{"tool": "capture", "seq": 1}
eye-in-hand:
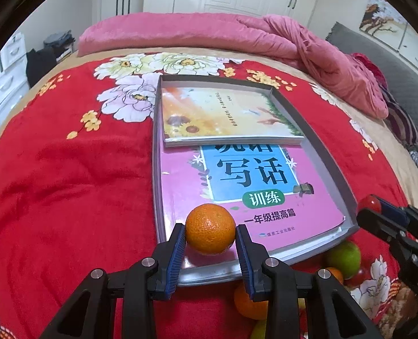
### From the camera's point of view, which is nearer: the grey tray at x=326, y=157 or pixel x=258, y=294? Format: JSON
{"result": "pixel x=258, y=294"}

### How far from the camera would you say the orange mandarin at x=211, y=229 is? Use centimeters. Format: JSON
{"result_cm": 10.8}

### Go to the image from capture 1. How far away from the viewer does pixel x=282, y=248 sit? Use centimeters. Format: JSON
{"result_cm": 14.5}

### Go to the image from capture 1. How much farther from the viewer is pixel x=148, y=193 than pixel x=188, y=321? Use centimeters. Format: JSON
{"result_cm": 6.6}

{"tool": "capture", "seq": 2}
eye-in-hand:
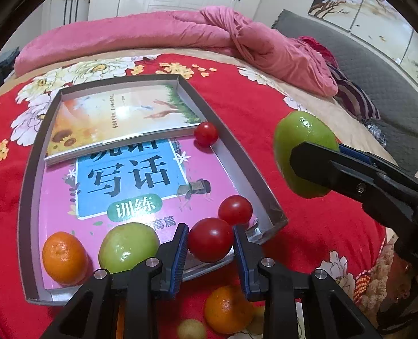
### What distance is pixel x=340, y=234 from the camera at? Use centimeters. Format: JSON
{"result_cm": 17.7}

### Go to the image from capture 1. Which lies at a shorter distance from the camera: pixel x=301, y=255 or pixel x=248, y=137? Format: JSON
{"result": "pixel x=301, y=255"}

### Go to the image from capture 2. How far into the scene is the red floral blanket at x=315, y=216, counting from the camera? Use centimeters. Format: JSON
{"result_cm": 18.4}

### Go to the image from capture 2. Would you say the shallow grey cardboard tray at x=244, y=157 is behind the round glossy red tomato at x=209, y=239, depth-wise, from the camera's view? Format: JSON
{"result": true}

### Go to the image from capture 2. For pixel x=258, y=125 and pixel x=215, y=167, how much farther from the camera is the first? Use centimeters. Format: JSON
{"result_cm": 7.9}

